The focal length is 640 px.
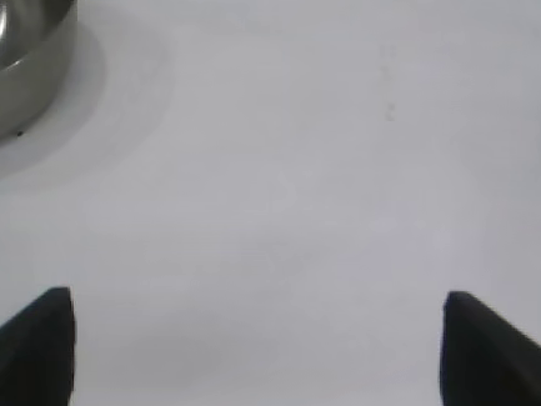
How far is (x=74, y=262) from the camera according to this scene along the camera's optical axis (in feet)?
1.268

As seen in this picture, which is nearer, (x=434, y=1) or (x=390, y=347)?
(x=390, y=347)

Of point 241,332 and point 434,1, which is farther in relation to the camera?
point 434,1

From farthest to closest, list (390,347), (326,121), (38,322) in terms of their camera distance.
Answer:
(326,121), (390,347), (38,322)

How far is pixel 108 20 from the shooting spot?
0.537 metres

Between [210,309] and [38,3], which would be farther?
[38,3]

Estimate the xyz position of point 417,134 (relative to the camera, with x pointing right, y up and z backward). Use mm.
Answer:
(105, 49, -454)

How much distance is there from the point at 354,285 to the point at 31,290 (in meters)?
0.187

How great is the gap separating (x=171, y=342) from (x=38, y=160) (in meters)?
0.171

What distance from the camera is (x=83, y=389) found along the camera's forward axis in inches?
13.32

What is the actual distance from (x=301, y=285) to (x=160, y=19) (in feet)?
0.931

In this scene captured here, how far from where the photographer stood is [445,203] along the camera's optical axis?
0.416 meters

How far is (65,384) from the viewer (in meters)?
0.116

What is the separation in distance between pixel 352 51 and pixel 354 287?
0.219 meters

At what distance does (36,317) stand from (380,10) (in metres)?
0.495

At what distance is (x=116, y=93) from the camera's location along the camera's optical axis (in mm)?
481

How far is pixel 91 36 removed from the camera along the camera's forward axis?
524 mm

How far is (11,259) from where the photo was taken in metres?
0.387

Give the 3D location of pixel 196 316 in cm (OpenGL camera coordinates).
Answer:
(-4.1, -6.4, -36.4)

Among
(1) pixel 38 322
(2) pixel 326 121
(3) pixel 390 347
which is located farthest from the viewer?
(2) pixel 326 121

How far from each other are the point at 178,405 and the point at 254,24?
326 millimetres

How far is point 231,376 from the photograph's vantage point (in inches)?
13.49

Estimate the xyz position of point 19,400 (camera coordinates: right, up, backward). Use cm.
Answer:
(-3.7, -2.9, -9.7)
